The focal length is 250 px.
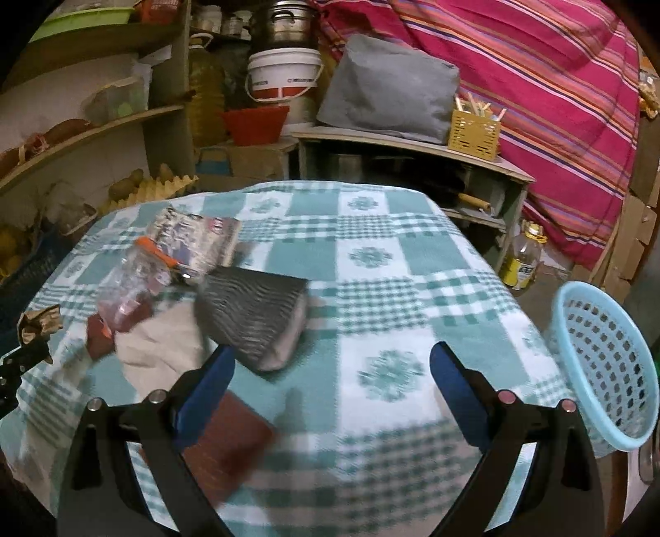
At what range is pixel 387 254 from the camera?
0.29m

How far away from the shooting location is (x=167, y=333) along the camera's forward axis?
171 mm

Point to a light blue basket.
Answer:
(610, 364)

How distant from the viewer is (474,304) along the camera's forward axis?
0.23 meters

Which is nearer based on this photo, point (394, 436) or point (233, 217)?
point (394, 436)

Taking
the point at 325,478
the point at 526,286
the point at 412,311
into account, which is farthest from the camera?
the point at 526,286

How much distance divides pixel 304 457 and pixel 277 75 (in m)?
1.04

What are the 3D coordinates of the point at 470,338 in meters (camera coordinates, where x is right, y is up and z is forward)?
(0.122, -0.059, 0.193)

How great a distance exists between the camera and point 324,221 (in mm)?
361

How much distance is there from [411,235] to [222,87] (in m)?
0.96

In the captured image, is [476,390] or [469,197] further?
[469,197]

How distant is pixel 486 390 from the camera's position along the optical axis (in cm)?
6.8

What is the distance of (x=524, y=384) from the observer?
0.479 feet

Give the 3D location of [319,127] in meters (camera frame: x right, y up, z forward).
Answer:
(-0.043, 0.532, 0.835)

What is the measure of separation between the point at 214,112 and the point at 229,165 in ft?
1.01

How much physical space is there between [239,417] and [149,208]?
1.494ft

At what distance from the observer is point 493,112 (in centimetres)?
72.3

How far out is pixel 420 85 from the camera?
589mm
